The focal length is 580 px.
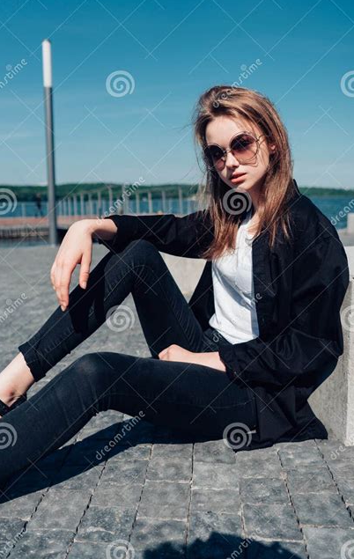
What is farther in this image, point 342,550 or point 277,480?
point 277,480

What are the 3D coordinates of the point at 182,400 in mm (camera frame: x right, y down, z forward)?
(26, 540, 2609)

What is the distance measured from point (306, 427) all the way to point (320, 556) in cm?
96

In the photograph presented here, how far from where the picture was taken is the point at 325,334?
268 centimetres

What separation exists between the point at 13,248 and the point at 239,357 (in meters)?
15.4

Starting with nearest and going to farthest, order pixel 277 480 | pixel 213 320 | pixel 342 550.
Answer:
pixel 342 550, pixel 277 480, pixel 213 320

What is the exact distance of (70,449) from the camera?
312 centimetres

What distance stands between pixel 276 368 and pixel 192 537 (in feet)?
2.67

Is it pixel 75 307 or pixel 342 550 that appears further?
pixel 75 307

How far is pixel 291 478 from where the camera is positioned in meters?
2.70

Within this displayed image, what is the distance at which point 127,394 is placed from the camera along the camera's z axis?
250 centimetres

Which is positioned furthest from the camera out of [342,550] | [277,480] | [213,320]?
[213,320]

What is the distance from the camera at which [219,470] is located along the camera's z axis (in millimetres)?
2803

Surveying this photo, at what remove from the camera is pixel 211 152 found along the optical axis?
2.79 m

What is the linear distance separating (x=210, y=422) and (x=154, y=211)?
16366mm

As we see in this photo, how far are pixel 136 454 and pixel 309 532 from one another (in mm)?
1061

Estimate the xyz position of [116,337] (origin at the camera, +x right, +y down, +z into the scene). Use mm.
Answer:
(-608, 585, 5861)

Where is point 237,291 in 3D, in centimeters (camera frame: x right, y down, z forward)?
(31, 6, 299)

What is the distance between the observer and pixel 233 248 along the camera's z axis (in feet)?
9.82

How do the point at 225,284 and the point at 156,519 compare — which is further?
the point at 225,284

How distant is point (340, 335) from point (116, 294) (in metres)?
1.08

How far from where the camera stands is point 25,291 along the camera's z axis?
28.5 feet

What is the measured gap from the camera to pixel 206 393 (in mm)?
2632
